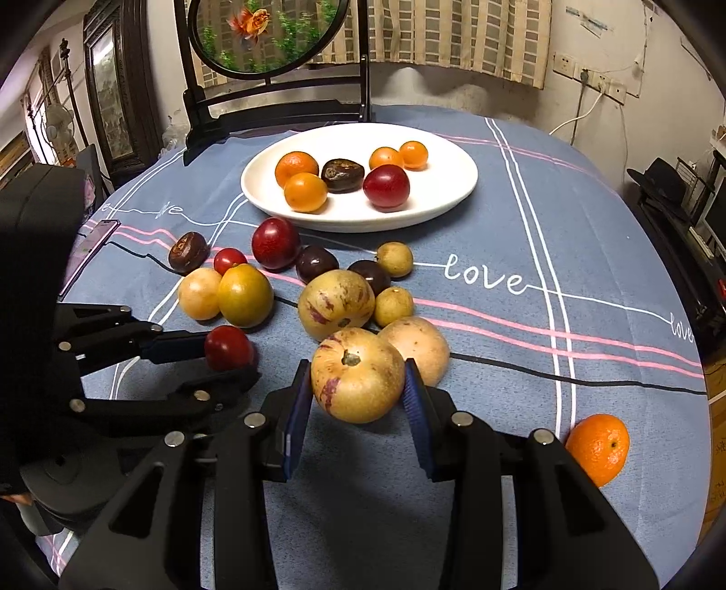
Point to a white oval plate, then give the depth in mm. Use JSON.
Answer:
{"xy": [449, 200], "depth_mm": 208}

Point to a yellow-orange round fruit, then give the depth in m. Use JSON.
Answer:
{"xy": [245, 295], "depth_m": 0.163}

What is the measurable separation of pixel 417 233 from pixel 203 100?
0.52 m

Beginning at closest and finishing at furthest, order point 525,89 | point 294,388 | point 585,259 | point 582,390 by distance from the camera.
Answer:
1. point 294,388
2. point 582,390
3. point 585,259
4. point 525,89

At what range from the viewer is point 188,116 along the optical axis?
0.38 metres

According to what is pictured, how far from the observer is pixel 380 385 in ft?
0.33

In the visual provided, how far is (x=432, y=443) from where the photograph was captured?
0.227 feet

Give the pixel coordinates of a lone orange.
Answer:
[598,447]

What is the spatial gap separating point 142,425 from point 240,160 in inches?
15.49

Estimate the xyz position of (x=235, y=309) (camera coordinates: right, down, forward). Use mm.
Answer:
(-78, 8, 163)

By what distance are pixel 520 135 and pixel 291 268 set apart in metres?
0.46

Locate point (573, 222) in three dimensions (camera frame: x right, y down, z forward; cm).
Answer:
(23.2, -8.0, 23.0)

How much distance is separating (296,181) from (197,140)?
39.4 centimetres

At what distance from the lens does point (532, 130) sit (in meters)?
0.41

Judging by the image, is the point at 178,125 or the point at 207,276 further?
the point at 178,125

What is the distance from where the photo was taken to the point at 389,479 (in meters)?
0.12

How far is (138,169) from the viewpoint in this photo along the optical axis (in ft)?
3.52

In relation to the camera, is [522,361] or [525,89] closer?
[522,361]

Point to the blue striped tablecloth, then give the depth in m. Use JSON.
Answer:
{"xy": [567, 254], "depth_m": 0.202}

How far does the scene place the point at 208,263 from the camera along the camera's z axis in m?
0.23

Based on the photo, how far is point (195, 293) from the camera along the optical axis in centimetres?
17.0
